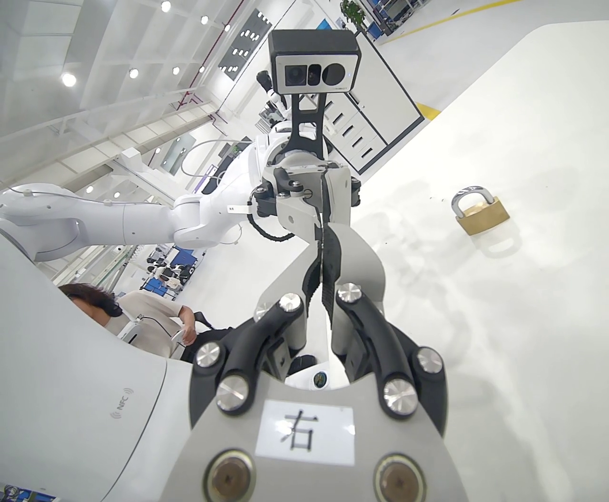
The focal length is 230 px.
[request] Camera distance of pixel x=101, y=51? Give it in centimetres. Tell me briefly.
[reply] Roughly 280.3 cm.
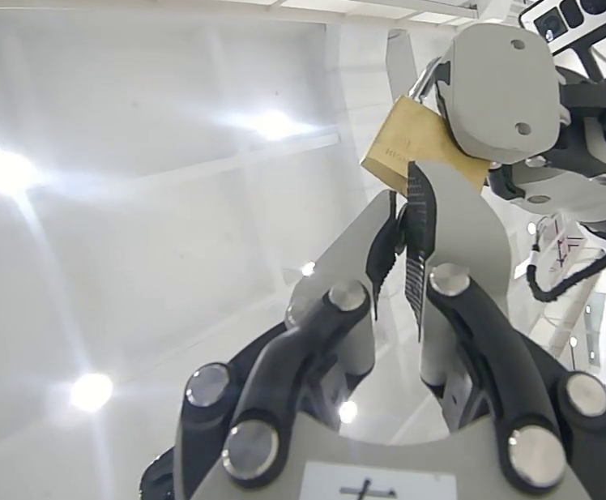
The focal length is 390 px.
[request] Camera distance of the key located at x=402, y=225? Give it in centimetres. Tell me briefly.
[reply] Roughly 11.2 cm.
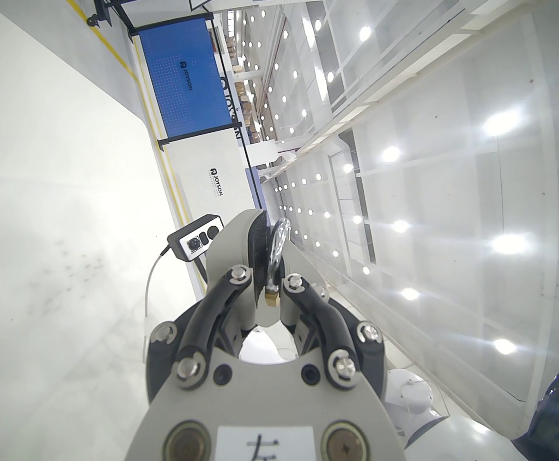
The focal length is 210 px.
[request] Camera distance of pixel x=167, y=72? Give it in centimetres. Tell me briefly.
[reply] Roughly 256.5 cm.
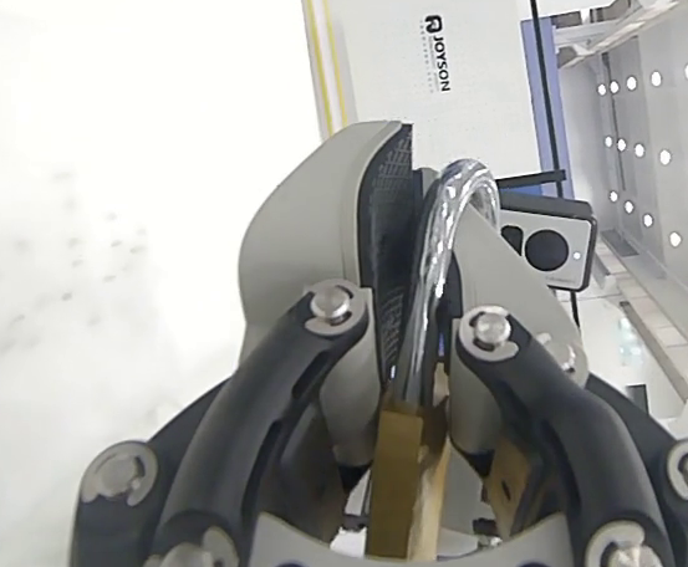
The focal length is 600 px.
[request] Camera distance of the silver shackle located at x=443, y=230? Give it in centimetres. Tell me briefly.
[reply] Roughly 11.1 cm.
